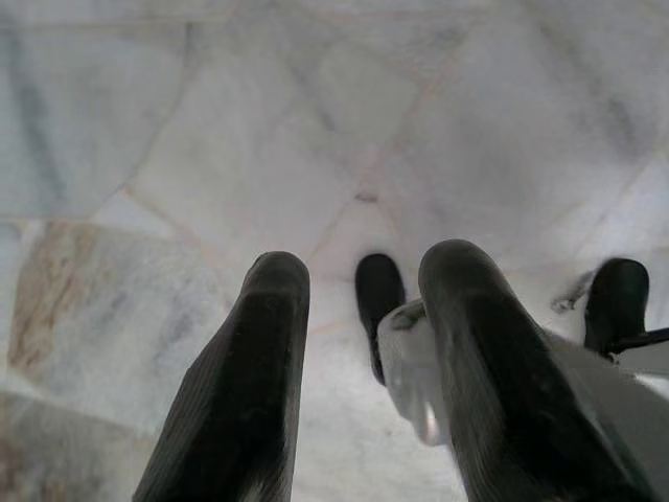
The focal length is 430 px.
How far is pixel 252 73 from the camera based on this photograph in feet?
2.110

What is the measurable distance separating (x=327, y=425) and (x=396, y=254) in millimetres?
284

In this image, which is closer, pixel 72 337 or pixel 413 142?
pixel 413 142

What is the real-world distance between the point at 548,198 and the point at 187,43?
1.934ft

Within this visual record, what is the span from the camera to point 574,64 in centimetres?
60.0

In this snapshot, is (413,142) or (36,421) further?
(36,421)

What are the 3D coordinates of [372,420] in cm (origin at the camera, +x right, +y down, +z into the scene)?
(5.0, 25.9, 64.8)

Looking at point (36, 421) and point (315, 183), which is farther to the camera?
point (36, 421)

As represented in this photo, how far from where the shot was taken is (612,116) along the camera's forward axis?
599mm

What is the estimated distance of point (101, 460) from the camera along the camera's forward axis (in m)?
0.704

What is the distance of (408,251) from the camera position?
0.630m

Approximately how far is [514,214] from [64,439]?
81.1cm

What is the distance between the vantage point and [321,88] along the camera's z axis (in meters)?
0.633

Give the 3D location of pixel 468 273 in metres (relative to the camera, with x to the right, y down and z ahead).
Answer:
(0.026, 0.004, 0.085)

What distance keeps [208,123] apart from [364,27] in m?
0.274

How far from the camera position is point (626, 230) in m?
0.602

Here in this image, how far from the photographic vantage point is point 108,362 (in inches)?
27.28

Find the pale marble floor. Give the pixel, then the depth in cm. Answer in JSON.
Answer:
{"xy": [209, 127], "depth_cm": 65.5}
